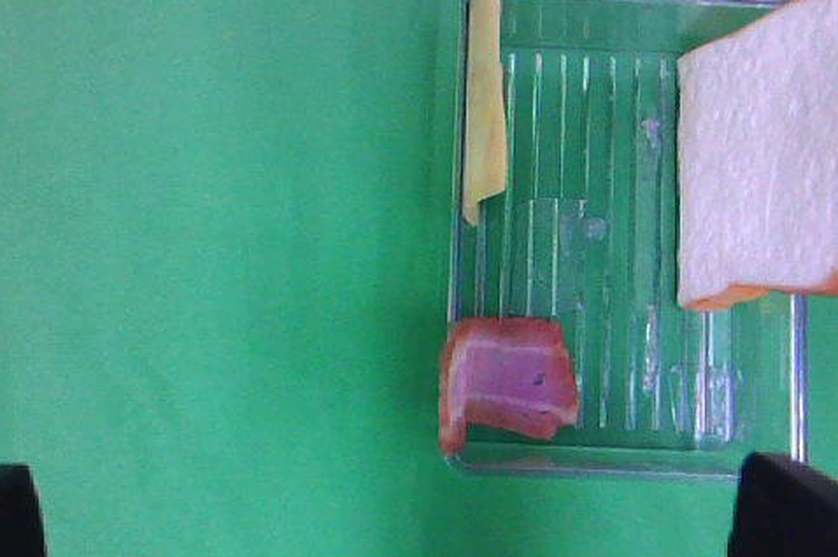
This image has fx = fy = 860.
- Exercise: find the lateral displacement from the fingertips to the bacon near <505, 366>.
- My estimate is 53 mm right.
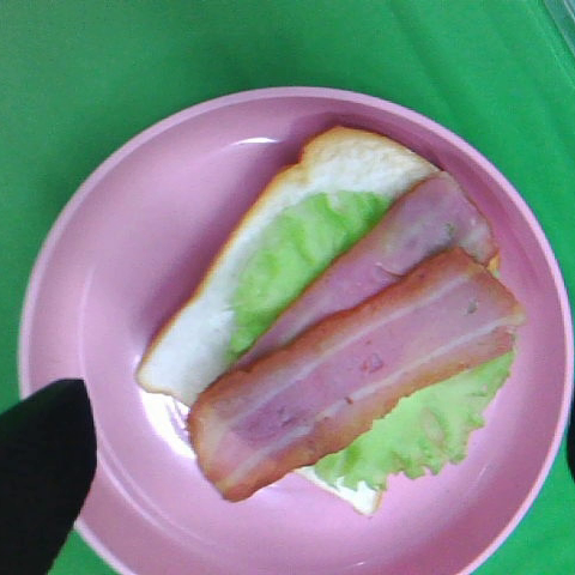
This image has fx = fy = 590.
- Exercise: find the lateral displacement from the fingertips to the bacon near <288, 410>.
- My estimate is 15 mm left.
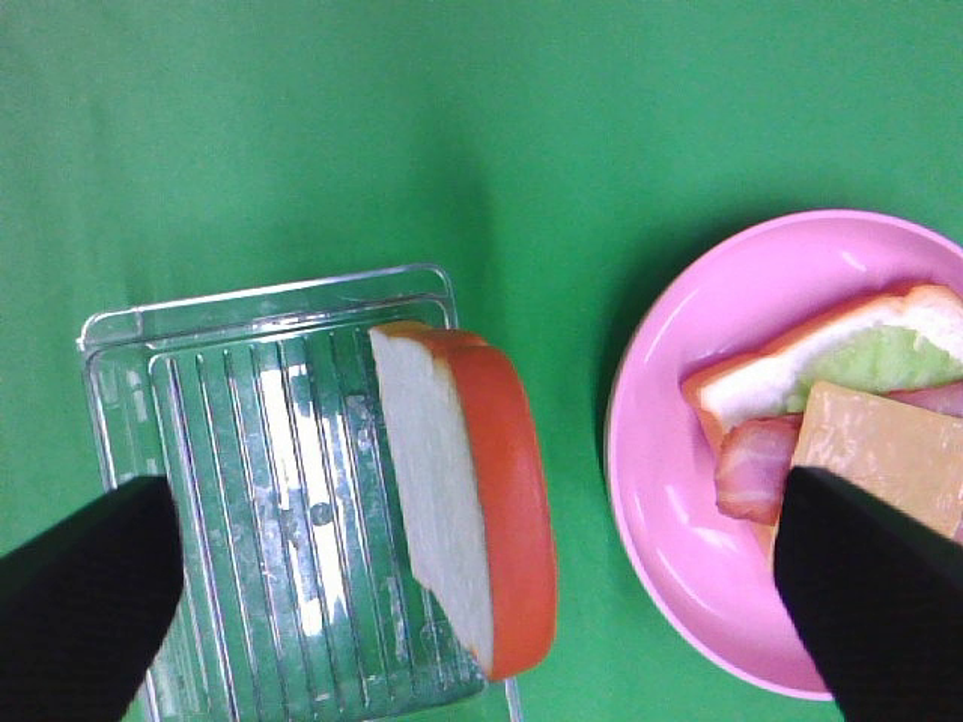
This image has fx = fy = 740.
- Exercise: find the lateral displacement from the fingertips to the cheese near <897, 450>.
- My estimate is 176 mm right.
